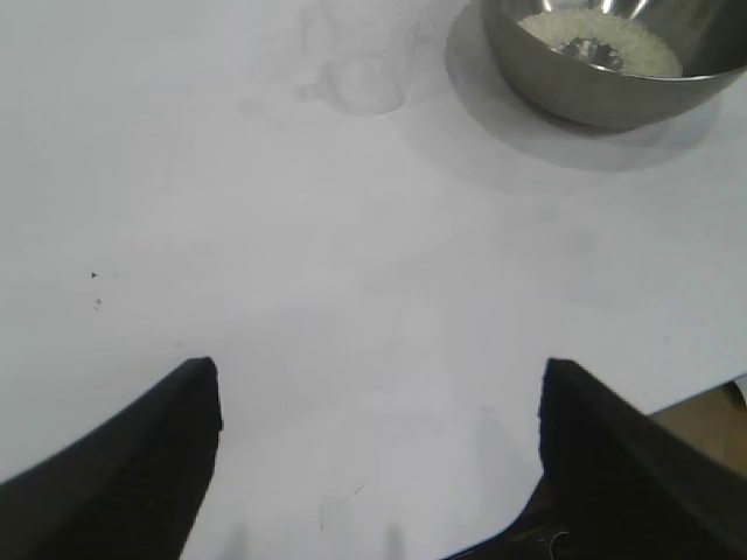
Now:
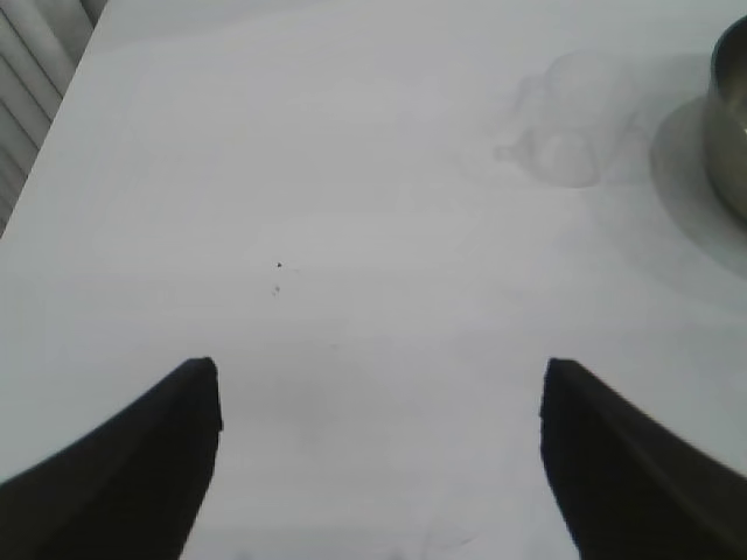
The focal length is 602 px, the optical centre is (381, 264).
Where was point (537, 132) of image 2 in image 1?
[332, 63]
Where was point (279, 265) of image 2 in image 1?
[95, 275]
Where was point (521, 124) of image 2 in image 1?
[314, 58]
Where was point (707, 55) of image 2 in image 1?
out of view
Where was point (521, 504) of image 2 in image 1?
[404, 435]
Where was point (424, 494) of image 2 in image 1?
[310, 459]
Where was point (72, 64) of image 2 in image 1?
out of view
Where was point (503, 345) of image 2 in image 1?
[352, 290]
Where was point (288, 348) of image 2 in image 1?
[130, 360]
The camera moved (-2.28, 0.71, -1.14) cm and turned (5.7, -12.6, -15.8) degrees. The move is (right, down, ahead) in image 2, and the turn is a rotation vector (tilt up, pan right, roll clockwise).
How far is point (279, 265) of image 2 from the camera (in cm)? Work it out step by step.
Same point in image 1: (95, 275)
Lens distortion: small
Without the rotation = (95, 275) rotated by (-5.7, 12.6, 15.8) degrees = (242, 276)
Shift in x = 242 - 279 = -37 px
Pixels from centre = 242 - 381 = -139 px
Depth = (focal length × move right - pixels from centre × move ahead) / shift = (602 × (-2.28) - (-139) × (-1.14)) / (-37) = (-1372.56 - 158.46) / (-37) = -1531.02 / (-37) = 41.4 cm
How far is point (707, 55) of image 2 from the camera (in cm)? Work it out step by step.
Same point in image 1: out of view, so can't triangulate
Depth ≈ 54.2 cm
